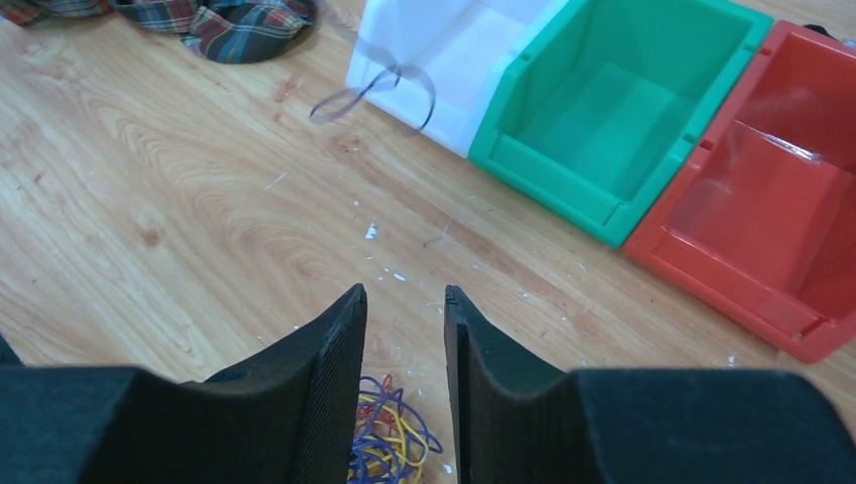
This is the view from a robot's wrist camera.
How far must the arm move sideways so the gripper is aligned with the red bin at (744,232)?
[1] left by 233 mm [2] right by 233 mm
[2] right by 233 mm
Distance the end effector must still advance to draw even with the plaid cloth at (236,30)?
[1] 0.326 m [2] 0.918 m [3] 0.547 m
[1] 0.326 m
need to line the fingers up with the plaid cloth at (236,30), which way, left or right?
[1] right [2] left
[2] left
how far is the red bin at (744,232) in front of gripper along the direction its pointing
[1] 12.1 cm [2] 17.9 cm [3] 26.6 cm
[1] 12.1 cm
